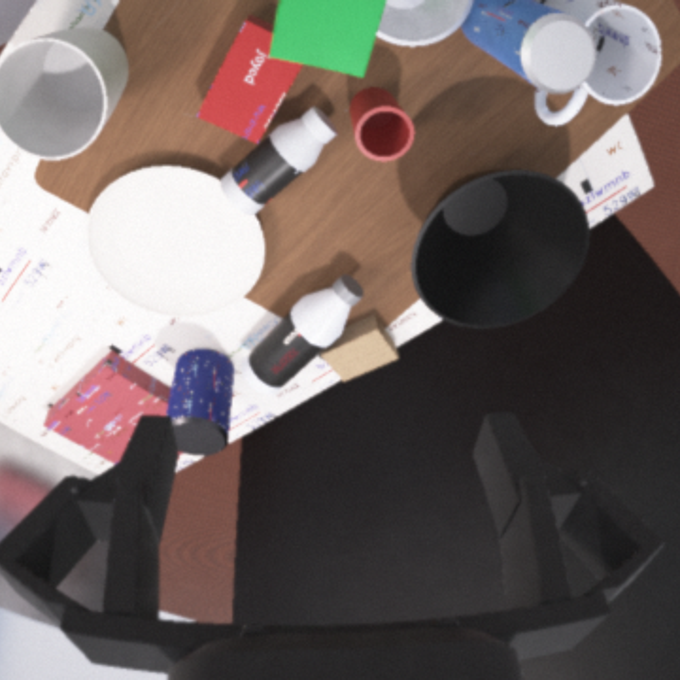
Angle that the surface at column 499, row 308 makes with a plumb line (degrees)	25
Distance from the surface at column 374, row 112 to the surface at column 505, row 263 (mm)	216
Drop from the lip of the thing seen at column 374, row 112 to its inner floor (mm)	58
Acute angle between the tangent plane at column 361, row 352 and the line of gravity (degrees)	90
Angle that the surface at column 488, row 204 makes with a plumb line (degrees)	90
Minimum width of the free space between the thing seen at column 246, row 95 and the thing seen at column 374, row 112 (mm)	54
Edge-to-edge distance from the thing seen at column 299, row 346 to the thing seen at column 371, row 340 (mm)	9
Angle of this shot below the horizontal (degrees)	45
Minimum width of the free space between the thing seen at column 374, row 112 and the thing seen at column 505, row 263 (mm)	46
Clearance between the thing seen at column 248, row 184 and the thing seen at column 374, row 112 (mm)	14
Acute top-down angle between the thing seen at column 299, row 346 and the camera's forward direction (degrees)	44
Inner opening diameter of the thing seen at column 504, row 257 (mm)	158
